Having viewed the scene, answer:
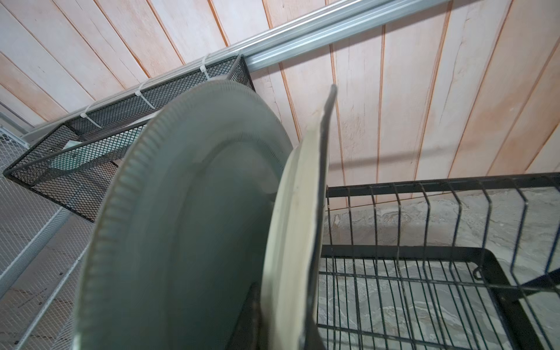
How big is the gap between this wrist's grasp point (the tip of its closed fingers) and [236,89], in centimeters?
10.5

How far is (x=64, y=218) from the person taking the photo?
0.325 metres

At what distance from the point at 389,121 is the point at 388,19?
169 millimetres

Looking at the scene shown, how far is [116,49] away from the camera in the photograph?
0.949ft

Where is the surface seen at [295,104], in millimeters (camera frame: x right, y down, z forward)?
(36, -122, 336)

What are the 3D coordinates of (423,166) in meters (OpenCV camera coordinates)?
(0.311, -0.027, 0.409)

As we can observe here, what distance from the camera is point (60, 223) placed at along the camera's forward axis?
0.323 metres

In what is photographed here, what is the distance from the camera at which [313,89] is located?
1.041ft

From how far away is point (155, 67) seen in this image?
1.001ft

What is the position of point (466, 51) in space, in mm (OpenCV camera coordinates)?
(265, -167, 270)

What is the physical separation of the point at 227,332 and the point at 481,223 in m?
0.504

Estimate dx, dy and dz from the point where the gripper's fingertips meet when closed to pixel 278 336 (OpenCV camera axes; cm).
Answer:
(0.2, -0.4, -3.1)

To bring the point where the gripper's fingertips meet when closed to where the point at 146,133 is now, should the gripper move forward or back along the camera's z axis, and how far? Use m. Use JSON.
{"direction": "back", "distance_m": 0.028}

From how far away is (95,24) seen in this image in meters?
0.268

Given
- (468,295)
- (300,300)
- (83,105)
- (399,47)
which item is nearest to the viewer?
(300,300)

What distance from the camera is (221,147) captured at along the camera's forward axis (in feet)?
0.354

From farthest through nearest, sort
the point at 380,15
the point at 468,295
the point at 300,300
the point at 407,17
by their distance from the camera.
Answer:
the point at 468,295
the point at 407,17
the point at 380,15
the point at 300,300

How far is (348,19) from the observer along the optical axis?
22.0 cm

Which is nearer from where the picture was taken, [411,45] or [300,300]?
[300,300]

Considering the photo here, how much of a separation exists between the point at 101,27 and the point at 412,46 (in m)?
0.429

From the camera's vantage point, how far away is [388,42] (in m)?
0.269

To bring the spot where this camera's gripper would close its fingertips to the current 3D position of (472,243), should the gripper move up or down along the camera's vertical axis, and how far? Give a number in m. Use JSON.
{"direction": "down", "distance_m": 0.056}

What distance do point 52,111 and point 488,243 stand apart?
824 millimetres

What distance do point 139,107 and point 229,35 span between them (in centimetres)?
16.8

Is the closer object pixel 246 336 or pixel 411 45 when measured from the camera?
pixel 246 336

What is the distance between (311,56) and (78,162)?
33.9 cm

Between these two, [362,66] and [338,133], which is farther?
[338,133]
